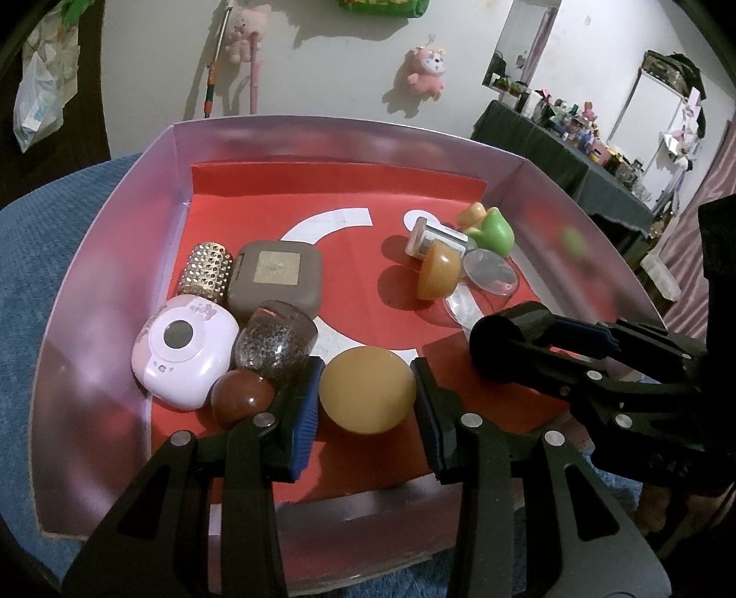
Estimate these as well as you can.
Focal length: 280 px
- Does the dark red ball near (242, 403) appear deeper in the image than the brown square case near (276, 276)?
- no
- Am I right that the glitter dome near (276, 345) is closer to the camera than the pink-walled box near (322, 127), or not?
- yes
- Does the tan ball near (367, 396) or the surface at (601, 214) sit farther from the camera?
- The surface at (601, 214) is farther.
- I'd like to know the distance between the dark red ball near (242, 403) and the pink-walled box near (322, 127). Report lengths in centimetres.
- Close to 17.8 cm.
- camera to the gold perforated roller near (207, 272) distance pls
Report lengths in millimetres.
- 123 mm from the camera.
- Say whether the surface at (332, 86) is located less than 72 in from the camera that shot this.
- yes
